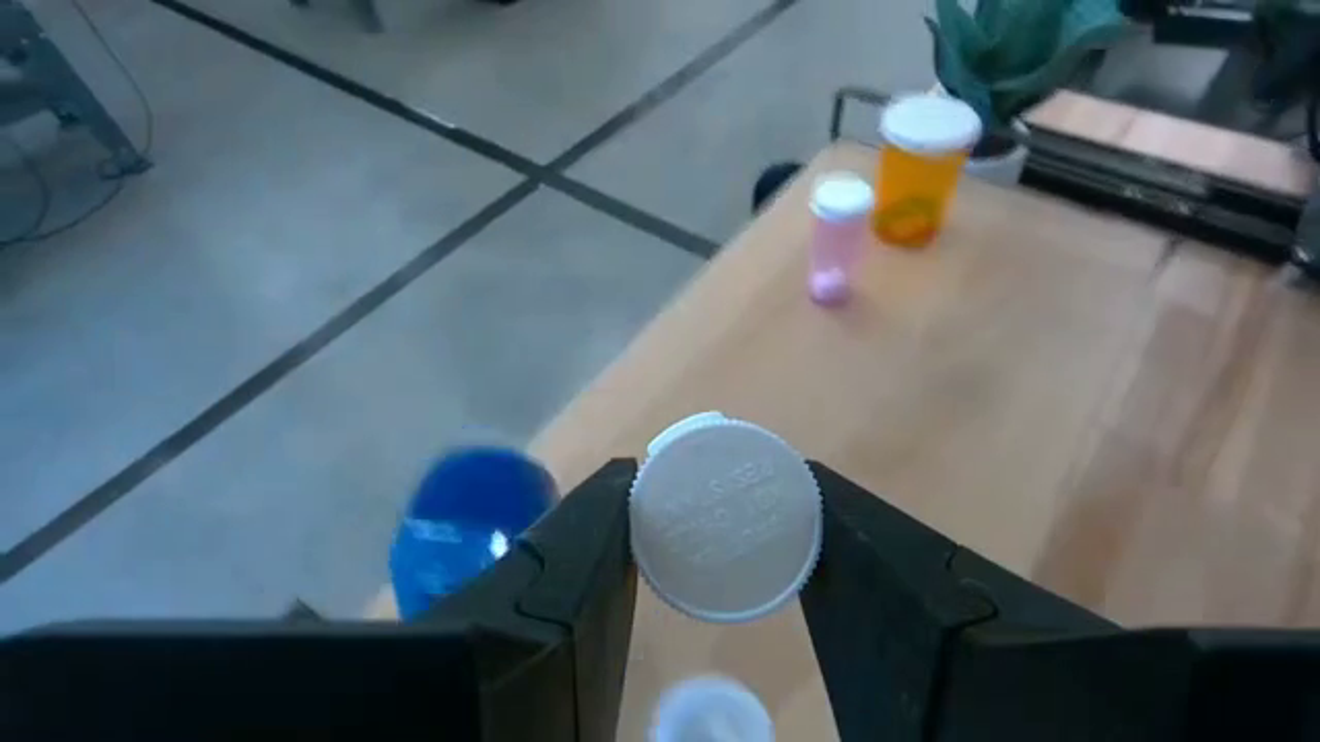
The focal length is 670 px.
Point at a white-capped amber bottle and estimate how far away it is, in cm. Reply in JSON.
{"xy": [724, 514], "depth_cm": 8.7}
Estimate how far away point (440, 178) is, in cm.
215.4
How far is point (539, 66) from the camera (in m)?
2.587
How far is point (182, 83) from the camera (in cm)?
270.4
